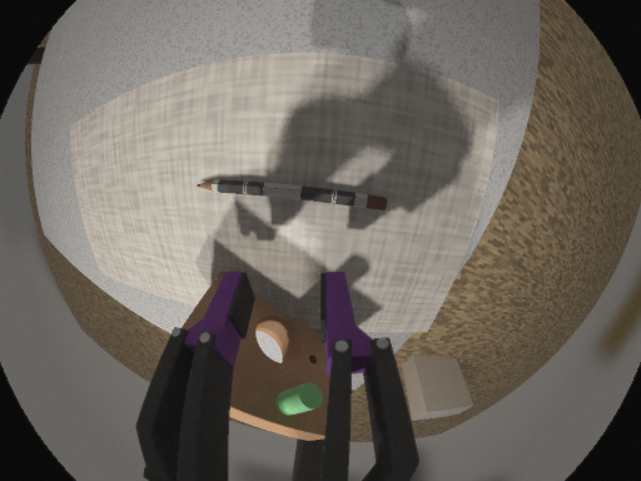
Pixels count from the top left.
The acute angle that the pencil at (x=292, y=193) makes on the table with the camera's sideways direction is 6°.
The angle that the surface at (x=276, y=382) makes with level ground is 90°.
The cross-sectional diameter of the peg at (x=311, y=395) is 18 mm.
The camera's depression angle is 63°.
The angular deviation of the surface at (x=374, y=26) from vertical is 90°.
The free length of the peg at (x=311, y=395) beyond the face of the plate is 27 mm.
